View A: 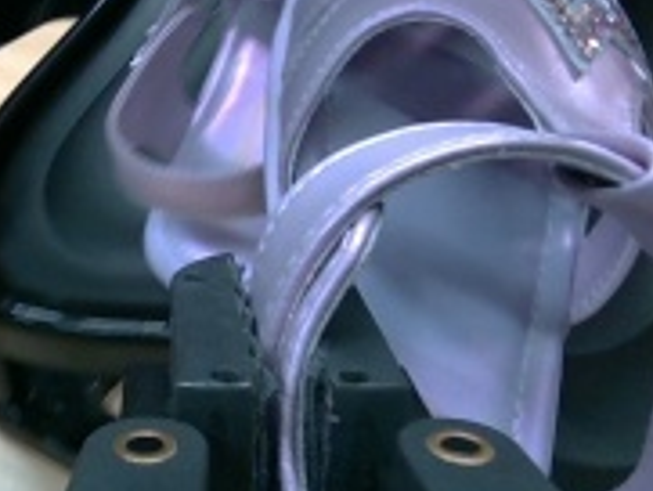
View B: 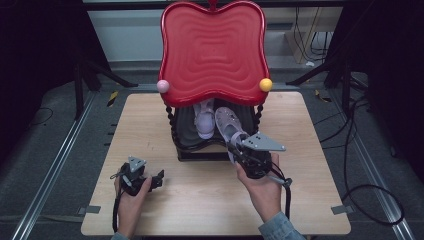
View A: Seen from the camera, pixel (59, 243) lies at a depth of 274mm.
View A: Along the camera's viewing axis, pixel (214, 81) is 250mm out.
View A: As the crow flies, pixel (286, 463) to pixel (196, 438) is 15mm.
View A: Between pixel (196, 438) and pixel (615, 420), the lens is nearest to pixel (196, 438).
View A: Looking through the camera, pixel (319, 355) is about 89mm away.
